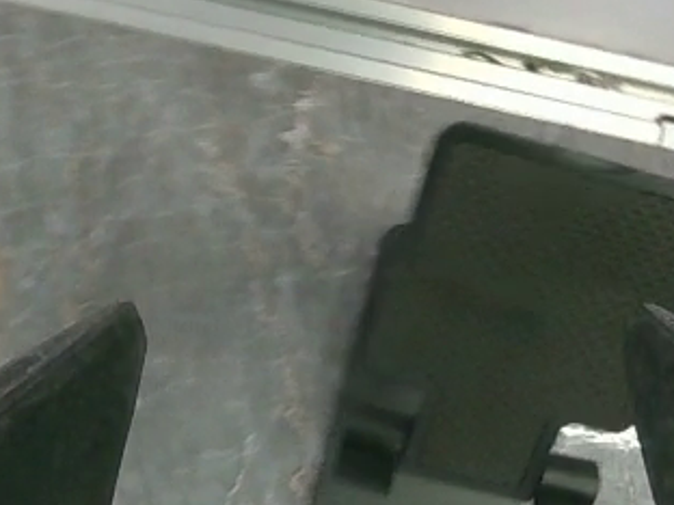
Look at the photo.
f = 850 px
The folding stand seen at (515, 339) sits 0.186 m from the camera.
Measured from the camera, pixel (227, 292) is 0.310 m away.
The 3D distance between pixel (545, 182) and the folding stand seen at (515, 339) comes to 0.037 m.
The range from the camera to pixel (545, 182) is 0.172 m.
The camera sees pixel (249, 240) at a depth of 0.313 m.
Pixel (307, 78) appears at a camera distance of 0.321 m.
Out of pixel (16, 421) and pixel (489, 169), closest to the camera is pixel (16, 421).
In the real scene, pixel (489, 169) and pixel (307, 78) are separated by 0.161 m, point to point.
